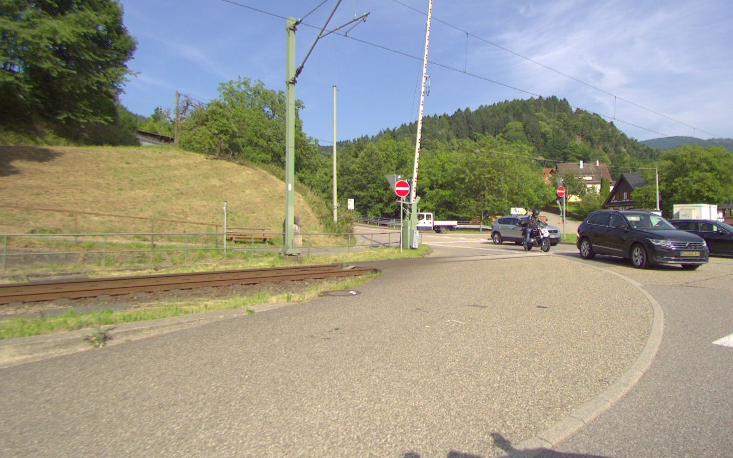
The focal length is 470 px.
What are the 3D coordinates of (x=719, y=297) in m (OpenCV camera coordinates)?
(6.44, 1.20, 8.39)

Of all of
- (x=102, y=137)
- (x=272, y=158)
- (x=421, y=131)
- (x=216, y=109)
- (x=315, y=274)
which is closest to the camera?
(x=315, y=274)

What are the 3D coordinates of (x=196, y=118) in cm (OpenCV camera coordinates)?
(-1430, -897, 4056)

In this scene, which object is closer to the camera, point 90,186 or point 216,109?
point 90,186

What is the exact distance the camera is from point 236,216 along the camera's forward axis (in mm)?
23261

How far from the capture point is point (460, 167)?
5517 cm

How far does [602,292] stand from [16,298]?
10.1m

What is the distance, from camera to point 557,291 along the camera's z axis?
28.8ft

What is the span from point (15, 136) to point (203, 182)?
37.1ft

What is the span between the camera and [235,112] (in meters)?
44.1

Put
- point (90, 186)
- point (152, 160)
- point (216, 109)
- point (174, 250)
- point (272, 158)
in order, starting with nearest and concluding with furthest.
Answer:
point (174, 250), point (90, 186), point (152, 160), point (216, 109), point (272, 158)

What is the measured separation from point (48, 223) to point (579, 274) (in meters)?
16.7

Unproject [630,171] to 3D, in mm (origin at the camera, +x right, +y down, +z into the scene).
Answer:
(43482, -9029, 75738)

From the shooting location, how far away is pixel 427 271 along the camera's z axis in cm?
1149

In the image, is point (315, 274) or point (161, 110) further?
point (161, 110)

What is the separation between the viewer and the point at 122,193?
2146cm

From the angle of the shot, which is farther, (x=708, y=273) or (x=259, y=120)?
(x=259, y=120)

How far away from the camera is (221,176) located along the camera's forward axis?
29.9m

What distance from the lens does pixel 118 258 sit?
14351mm

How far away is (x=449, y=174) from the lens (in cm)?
6512

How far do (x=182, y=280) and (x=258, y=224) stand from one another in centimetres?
1220

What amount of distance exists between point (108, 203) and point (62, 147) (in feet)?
33.0

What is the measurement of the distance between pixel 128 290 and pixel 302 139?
129ft
